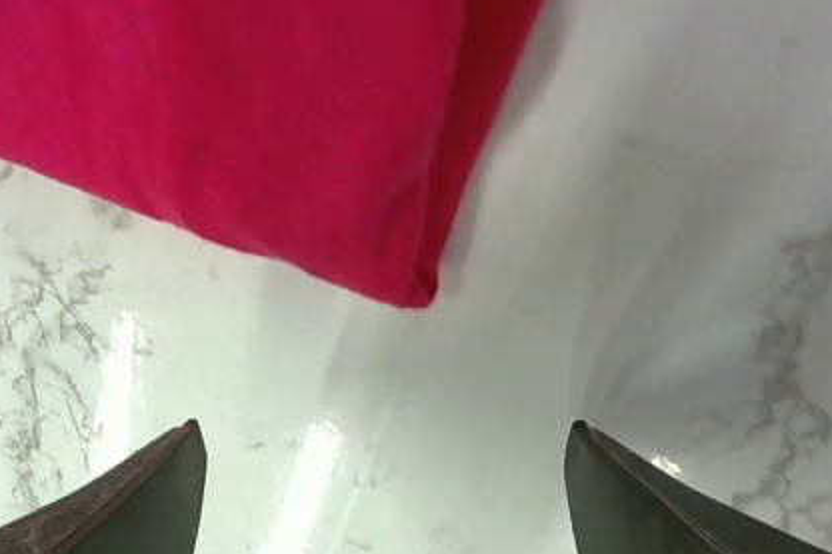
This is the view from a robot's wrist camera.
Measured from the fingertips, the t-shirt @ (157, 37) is 83 millimetres away.
